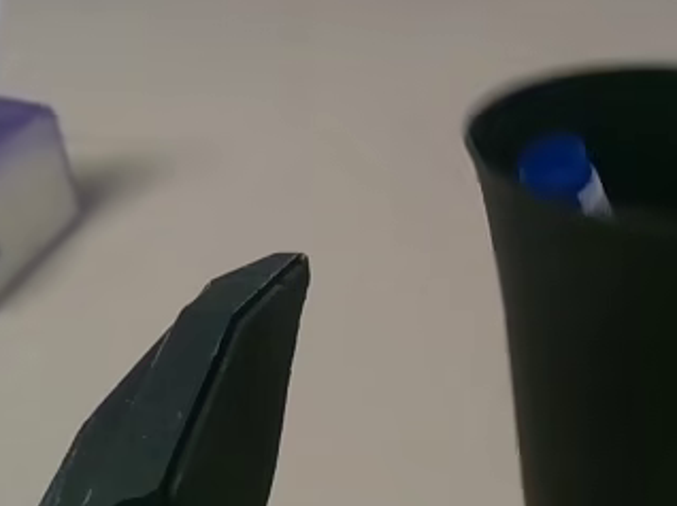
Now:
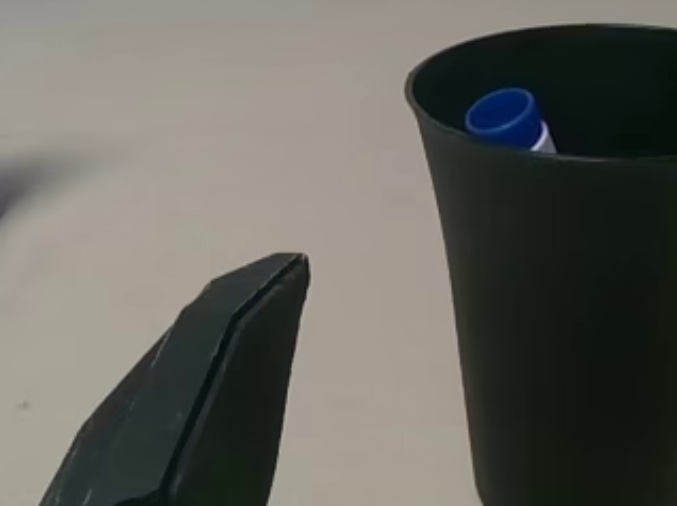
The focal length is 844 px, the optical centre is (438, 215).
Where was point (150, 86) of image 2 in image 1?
[221, 94]
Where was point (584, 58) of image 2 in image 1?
[639, 97]
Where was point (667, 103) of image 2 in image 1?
out of view
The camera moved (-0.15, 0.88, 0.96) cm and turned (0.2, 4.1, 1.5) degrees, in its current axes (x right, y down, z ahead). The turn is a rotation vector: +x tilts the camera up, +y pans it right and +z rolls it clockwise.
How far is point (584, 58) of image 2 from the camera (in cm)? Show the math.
In image 1: (639, 97)
Lens distortion: small
Without the rotation = (639, 97) rotated by (-0.2, -4.1, -1.5) degrees = (573, 97)
Disparity in y = 97 − 58 = 39 px
Pixels from centre = 97 − 215 = -118 px
Depth = (focal length × move down − pixels from centre × move ahead) / disparity = (844 × 0.88 − (-118) × 0.96) / 39 = (742.72 − (-113.28)) / 39 = 856 / 39 = 21.9 cm
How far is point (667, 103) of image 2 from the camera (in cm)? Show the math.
In image 1: out of view, so can't triangulate
Depth by eye ≈ 21.4 cm
